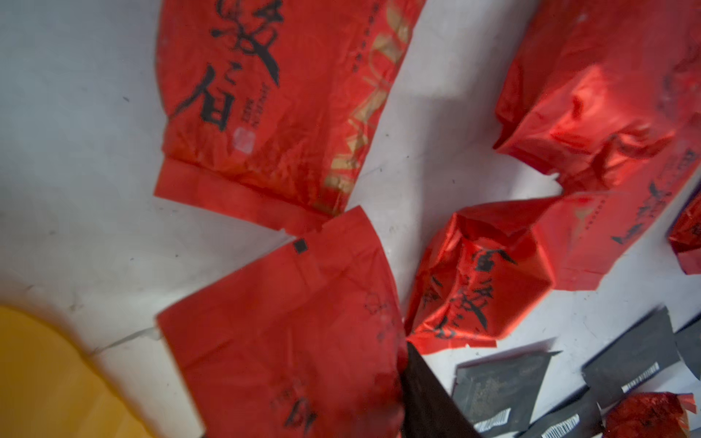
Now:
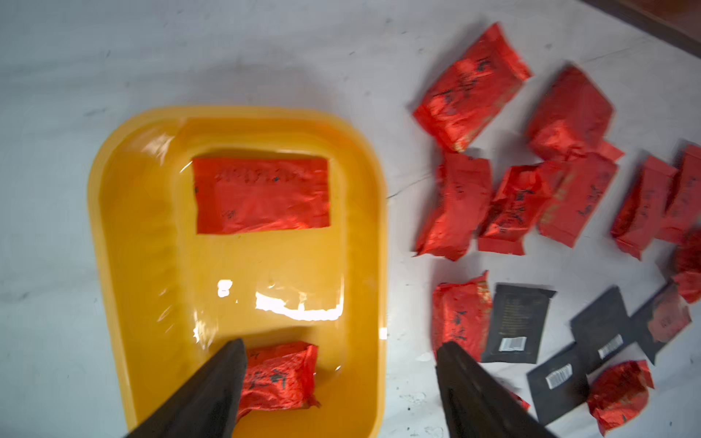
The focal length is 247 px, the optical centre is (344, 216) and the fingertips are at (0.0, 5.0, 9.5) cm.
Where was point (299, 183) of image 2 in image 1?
out of view
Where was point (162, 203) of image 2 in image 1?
out of view
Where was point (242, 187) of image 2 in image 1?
out of view
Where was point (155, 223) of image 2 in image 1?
out of view
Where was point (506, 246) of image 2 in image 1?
[457, 343]
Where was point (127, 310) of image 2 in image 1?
out of view
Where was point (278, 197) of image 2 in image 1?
out of view
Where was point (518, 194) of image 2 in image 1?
[481, 257]
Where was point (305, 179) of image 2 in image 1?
out of view
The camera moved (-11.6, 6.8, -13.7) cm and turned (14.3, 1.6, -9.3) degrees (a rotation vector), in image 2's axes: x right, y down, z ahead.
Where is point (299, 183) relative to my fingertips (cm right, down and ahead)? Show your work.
Same point in image 1: out of view, so can't triangulate
Depth ≈ 19.9 cm
Right of the camera ≈ -3.6 cm
Down from the camera ≈ -2.4 cm
Offset = (right, down, depth) − fingertips = (-3.6, -2.4, 19.9) − (0.0, 5.0, 9.5) = (-3.6, -7.4, 10.4) cm
If I closed now, would that point be between the fingertips? no
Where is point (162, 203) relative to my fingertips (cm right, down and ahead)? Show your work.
Same point in image 1: out of view, so can't triangulate
Depth ≈ 18.3 cm
Right of the camera = (x − centre x) × depth / focal length = (162 − 344) × 18.3 / 247 = -13.5 cm
Down from the camera = (y − centre y) × depth / focal length = (203 − 216) × 18.3 / 247 = -1.0 cm
Offset = (right, down, depth) − fingertips = (-13.5, -1.0, 18.3) − (0.0, 5.0, 9.5) = (-13.5, -6.0, 8.8) cm
If I closed now, would that point be between the fingertips? no
